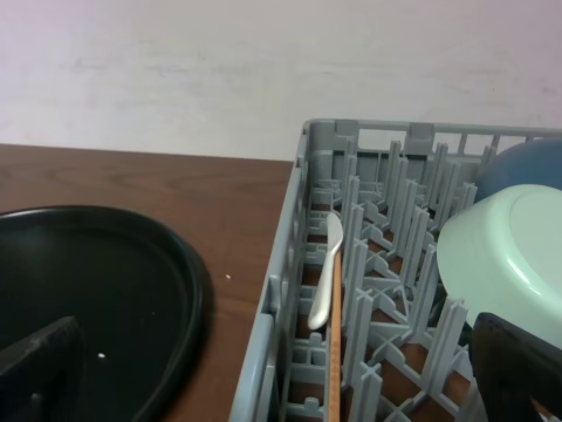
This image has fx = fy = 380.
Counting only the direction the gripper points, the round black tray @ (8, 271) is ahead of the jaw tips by 24.3 cm.
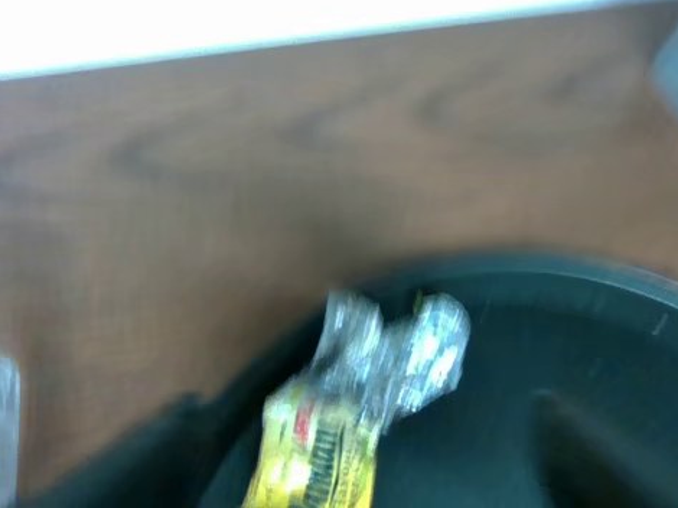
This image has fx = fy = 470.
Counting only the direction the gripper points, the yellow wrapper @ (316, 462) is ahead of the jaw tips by 5.8 cm.
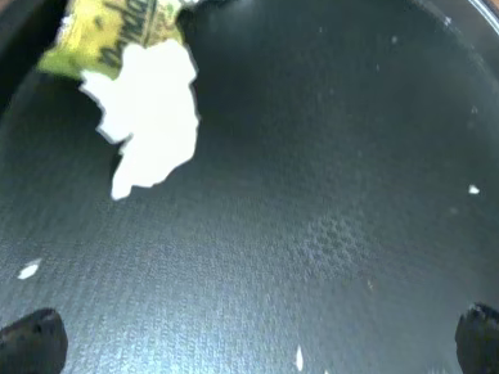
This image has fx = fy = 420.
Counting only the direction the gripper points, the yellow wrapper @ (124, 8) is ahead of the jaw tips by 11.7 cm.
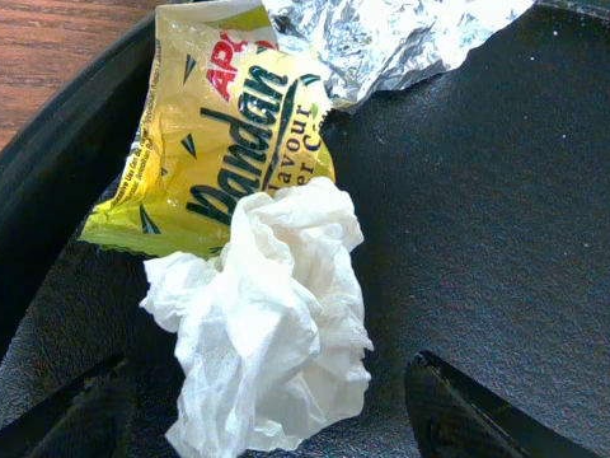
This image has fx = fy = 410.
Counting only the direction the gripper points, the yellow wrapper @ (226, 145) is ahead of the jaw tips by 1.7 cm.
